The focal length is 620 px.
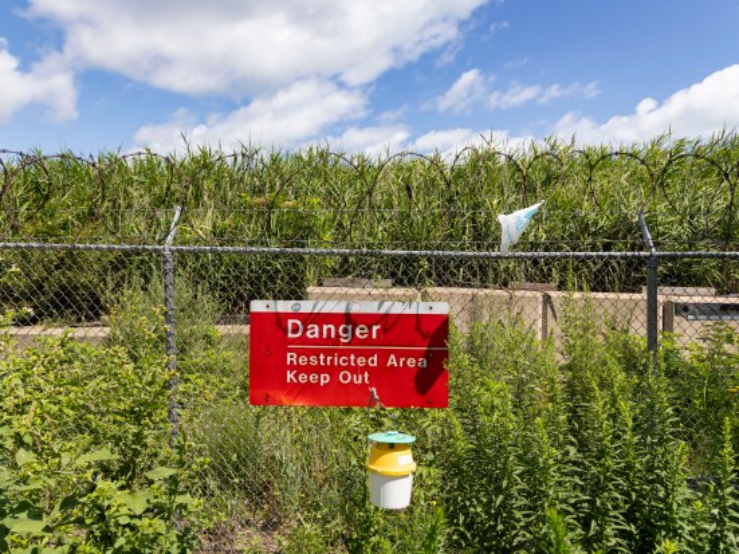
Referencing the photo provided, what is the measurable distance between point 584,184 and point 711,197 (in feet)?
4.95

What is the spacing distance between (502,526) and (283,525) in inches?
61.5

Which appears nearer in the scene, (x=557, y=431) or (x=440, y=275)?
(x=557, y=431)

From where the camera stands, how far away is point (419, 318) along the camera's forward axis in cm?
355

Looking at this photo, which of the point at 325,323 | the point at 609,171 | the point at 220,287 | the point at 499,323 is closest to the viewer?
the point at 325,323

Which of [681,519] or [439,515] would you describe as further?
[681,519]

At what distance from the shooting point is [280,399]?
362 cm

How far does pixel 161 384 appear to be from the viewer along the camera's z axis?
2850 mm

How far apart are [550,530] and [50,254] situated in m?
6.21

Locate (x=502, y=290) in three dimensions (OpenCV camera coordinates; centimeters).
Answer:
(135, 14, 635)

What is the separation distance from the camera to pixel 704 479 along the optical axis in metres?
3.38

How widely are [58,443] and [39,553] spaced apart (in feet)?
1.65

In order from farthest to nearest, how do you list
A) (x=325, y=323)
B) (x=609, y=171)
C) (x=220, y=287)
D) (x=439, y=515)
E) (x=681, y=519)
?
(x=609, y=171) > (x=220, y=287) > (x=325, y=323) > (x=681, y=519) > (x=439, y=515)

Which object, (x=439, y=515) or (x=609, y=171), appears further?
(x=609, y=171)

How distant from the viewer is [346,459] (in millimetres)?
3709

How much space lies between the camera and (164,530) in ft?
8.22

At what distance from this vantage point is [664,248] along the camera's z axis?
745 cm

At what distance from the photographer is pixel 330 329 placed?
356 cm

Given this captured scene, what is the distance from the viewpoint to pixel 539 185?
27.4 ft

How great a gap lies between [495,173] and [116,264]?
5.04m

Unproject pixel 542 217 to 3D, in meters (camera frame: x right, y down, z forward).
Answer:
(2.10, -0.72, 7.57)

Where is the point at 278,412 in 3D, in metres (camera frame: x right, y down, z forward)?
(-0.66, 0.97, 4.44)

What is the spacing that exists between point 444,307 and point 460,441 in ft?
2.77
